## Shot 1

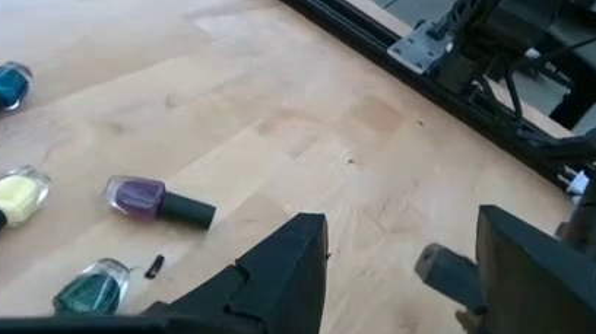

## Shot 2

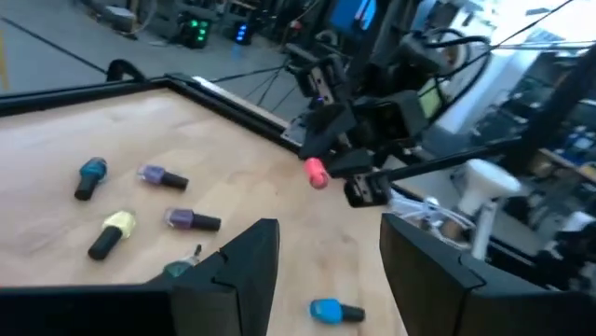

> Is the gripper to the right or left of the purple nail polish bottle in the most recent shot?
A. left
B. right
B
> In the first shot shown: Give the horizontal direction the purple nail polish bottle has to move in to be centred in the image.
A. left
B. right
B
